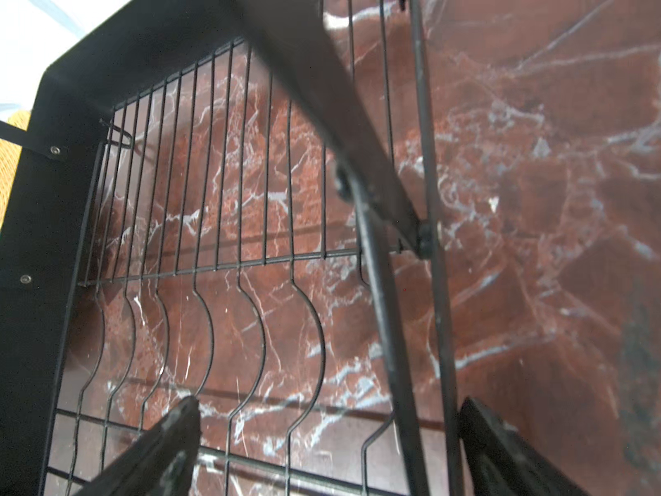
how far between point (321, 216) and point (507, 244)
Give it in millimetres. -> 97 mm.
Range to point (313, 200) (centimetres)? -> 17.3 cm.
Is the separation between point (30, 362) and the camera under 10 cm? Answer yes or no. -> No.
